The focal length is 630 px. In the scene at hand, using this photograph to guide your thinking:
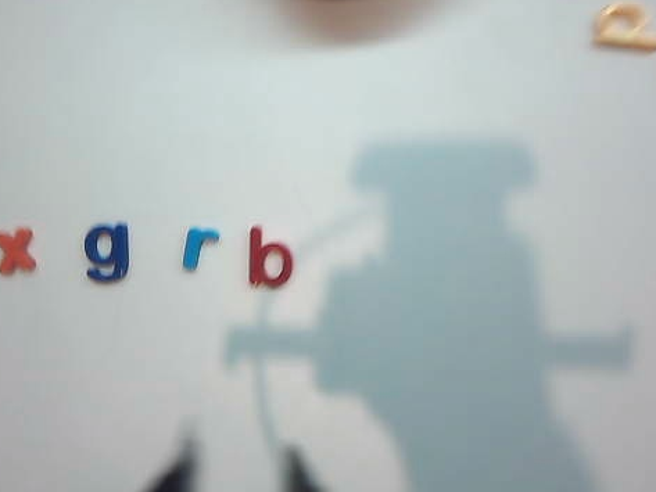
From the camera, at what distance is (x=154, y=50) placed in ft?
1.161

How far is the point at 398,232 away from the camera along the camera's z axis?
0.333 meters

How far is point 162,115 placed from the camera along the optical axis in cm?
35.0

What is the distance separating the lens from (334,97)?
0.343m

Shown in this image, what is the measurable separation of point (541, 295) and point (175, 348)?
0.191 meters

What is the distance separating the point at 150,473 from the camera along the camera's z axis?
0.333 meters

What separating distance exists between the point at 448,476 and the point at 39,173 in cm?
27.3

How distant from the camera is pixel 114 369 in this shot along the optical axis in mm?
338

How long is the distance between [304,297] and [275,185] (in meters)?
0.063

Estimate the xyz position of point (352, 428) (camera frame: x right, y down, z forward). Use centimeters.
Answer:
(1.2, 9.3, 32.7)

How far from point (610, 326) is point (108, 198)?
0.271 m

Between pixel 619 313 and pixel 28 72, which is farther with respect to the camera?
pixel 28 72

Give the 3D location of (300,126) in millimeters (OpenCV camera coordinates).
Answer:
(-15, -66, 343)

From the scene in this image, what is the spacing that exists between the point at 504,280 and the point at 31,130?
275 mm

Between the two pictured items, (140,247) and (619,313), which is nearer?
(619,313)

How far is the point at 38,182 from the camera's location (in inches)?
13.83

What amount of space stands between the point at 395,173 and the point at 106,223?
16.2 centimetres

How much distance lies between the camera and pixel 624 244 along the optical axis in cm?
32.4

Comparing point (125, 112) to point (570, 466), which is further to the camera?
point (125, 112)

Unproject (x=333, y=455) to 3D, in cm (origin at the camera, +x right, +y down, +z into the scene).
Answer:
(0.3, 10.6, 32.6)

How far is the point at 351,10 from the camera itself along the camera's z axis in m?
0.347
